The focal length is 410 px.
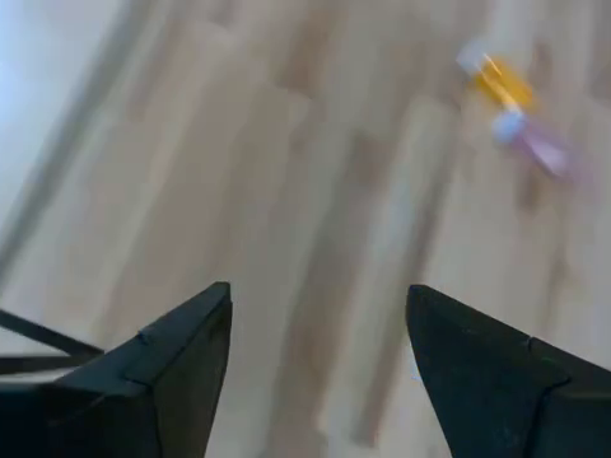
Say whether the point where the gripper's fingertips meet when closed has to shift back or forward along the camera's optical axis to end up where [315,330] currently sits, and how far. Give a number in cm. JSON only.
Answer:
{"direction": "forward", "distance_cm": 19.1}

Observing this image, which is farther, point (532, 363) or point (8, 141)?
point (8, 141)

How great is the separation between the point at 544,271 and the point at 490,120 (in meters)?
0.131

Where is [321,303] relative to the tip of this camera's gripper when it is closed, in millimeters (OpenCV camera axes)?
(5, 35, 197)

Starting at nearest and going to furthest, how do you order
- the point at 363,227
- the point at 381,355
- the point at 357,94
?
the point at 381,355 < the point at 363,227 < the point at 357,94

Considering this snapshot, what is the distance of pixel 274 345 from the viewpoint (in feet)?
0.975

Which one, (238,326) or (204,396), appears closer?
(204,396)

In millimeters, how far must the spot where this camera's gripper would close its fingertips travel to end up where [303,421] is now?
208

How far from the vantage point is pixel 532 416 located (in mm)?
62

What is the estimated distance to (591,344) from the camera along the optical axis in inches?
11.89

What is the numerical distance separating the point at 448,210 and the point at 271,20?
23.2 cm

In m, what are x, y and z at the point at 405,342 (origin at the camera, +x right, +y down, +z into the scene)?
(0.072, 0.082, 0.300)

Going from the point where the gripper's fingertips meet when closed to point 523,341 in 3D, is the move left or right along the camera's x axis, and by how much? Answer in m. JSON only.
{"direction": "right", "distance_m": 0.033}

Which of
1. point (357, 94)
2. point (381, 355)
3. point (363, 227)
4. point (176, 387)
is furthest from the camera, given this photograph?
point (357, 94)

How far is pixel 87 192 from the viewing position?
12.86 inches

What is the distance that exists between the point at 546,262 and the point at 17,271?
0.406m

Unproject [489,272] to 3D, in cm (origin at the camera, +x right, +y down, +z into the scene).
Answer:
(13.9, 3.3, 31.5)

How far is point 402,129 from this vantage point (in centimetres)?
34.8

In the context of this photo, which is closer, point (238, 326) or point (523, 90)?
point (238, 326)

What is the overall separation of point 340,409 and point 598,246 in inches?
9.17

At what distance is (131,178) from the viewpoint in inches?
13.02

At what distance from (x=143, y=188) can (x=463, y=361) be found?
0.992 ft

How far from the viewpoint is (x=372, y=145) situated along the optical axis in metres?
0.343

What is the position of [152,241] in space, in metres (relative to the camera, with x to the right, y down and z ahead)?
(-0.120, 0.009, 0.317)

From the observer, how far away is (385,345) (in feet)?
0.981

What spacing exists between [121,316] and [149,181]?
108mm

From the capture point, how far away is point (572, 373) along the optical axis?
0.206 ft
